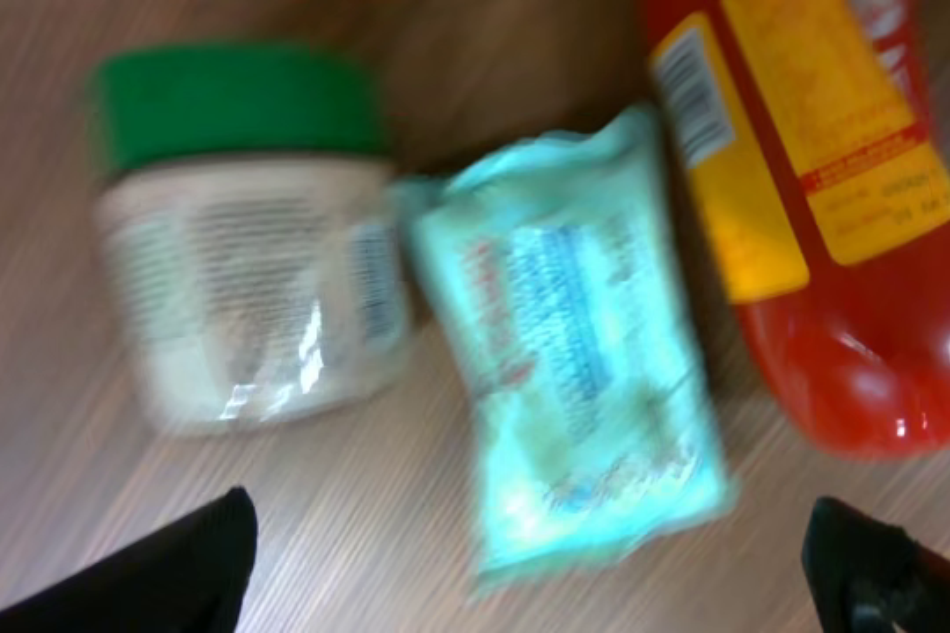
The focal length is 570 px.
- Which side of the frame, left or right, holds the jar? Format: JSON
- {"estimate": "left"}
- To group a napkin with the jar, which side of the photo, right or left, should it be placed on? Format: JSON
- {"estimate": "left"}
